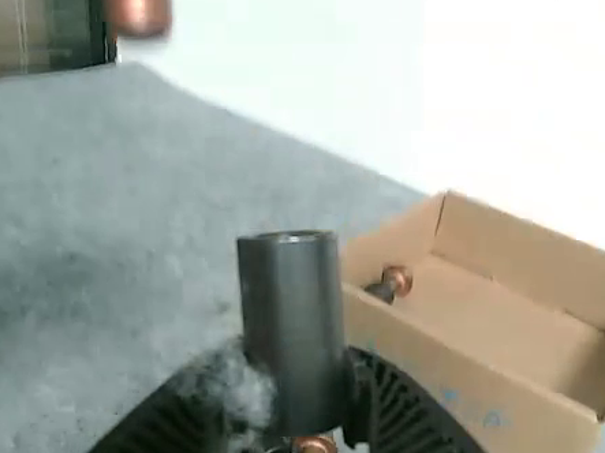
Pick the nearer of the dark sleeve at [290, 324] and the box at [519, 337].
the dark sleeve
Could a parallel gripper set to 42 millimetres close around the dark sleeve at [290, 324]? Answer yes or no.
yes
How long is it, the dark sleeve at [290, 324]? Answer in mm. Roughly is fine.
37 millimetres
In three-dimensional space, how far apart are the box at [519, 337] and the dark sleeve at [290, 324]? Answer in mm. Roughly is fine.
284 millimetres
